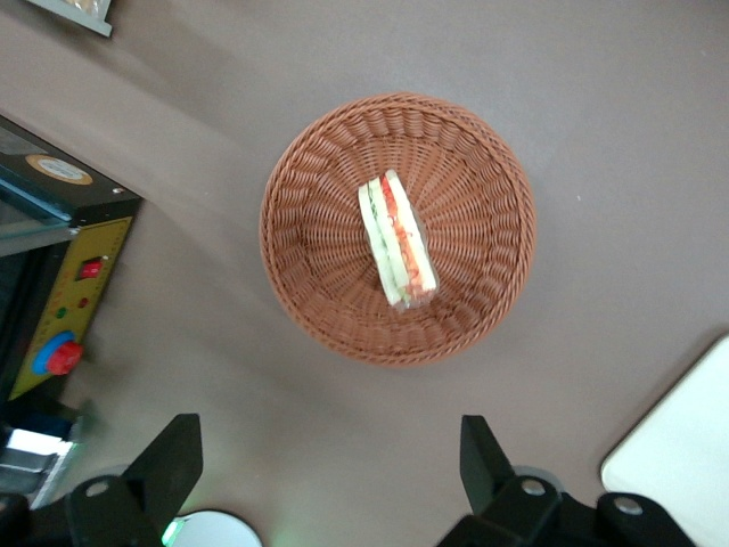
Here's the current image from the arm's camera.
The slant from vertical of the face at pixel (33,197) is 69 deg.
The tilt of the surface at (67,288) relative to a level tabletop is 90 deg.
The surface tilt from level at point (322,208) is 5 deg.
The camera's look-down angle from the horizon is 75 deg.
